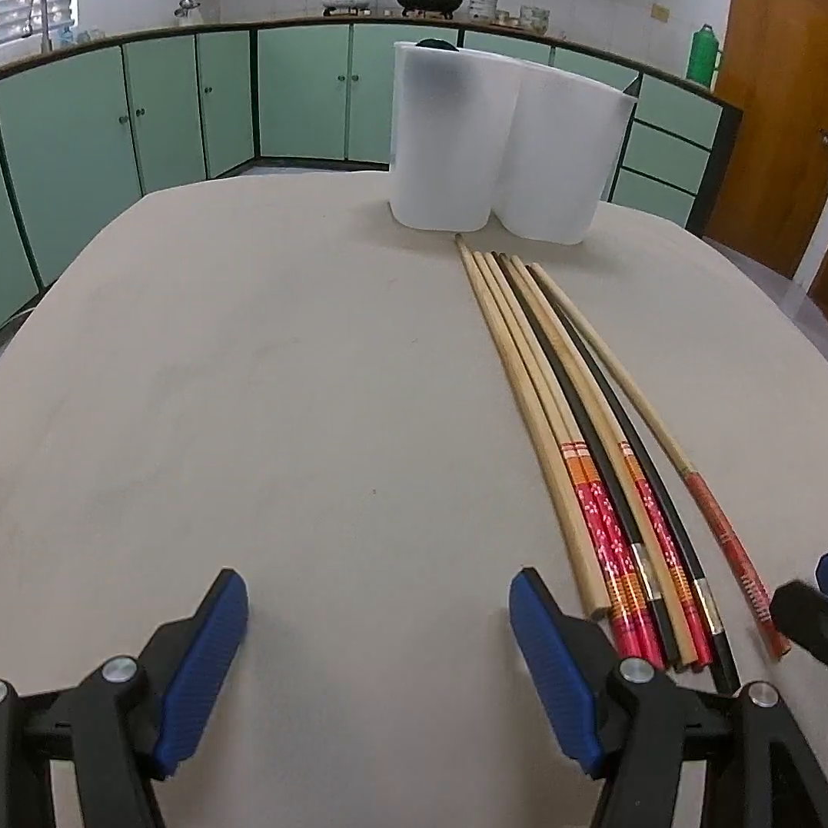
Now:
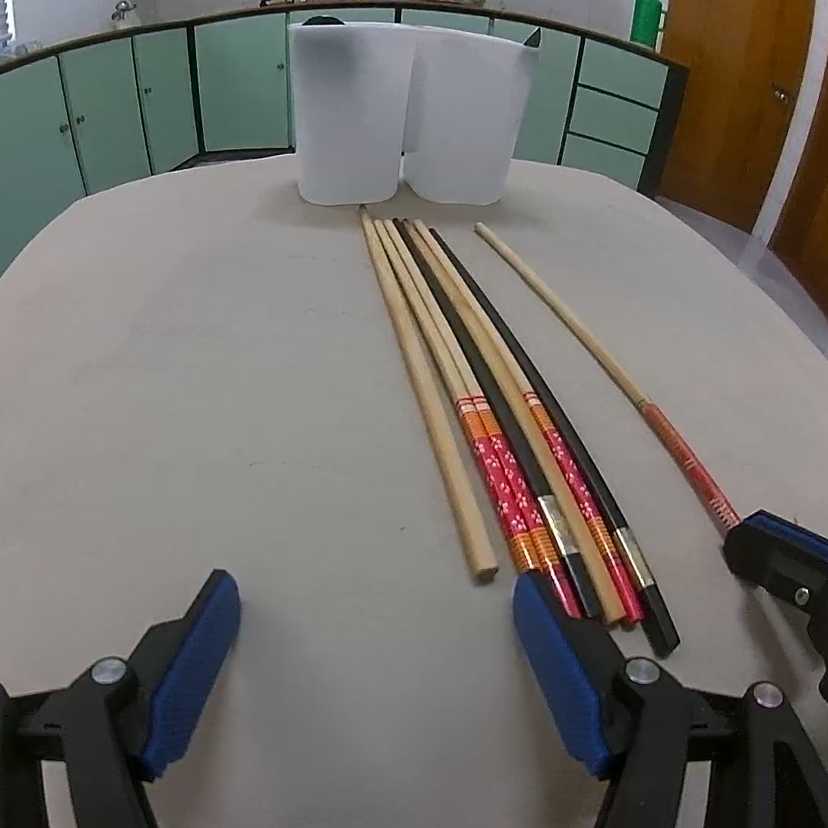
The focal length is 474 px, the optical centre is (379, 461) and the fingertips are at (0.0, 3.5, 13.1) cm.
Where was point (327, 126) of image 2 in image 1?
[429, 152]
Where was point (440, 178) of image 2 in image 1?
[528, 214]
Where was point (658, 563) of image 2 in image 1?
[724, 612]
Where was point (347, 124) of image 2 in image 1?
[449, 153]
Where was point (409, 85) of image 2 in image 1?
[511, 120]
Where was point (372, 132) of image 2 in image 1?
[471, 163]
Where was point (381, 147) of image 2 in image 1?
[478, 179]
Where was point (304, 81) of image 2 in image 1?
[410, 106]
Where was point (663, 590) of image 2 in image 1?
[728, 638]
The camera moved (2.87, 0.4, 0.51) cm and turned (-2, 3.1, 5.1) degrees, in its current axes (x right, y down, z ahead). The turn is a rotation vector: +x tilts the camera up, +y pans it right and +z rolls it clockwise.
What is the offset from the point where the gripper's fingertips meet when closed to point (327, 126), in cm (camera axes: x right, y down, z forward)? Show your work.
Match in image 1: (429, 152)
Lens distortion: too large to triangulate
Depth: about 21.8 cm
Right of the camera: about -2.9 cm
Down from the camera: about -18.9 cm
Offset = (right, down, depth) - fingertips = (-2.9, -18.9, 21.8) - (0.0, 3.5, 13.1) = (-2.9, -22.4, 8.7) cm
Would closing now pinch that exact spot? no
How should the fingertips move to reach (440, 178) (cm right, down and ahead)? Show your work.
Match in image 1: (528, 214)
Lens distortion: too large to triangulate
Depth: about 26.1 cm
Right of the camera: about 3.9 cm
Down from the camera: about -18.0 cm
Offset = (right, down, depth) - fingertips = (3.9, -18.0, 26.1) - (0.0, 3.5, 13.1) = (3.9, -21.5, 13.0) cm
Would closing now pinch that exact spot? no
